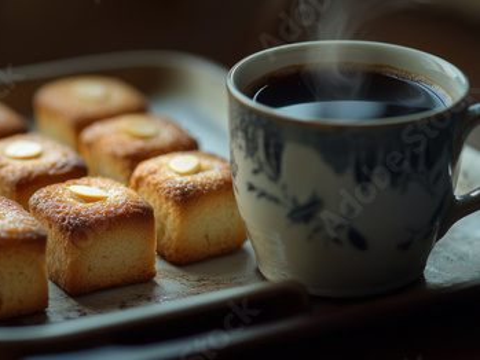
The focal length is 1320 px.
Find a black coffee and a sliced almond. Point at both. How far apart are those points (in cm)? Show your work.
Black coffee: at (345, 92), depth: about 45.3 cm
Sliced almond: at (88, 193), depth: about 48.3 cm
Difference in the image plane: about 9.6 cm
Depth difference = 48.3 - 45.3 = 3.0 cm
Straight-line distance = sqrt(difference in the image plane^2 + depth difference^2) = sqrt(9.6^2 + 3.0^2) = 10.1 cm
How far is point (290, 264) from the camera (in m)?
0.443
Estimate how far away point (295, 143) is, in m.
0.417
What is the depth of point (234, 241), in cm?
49.9
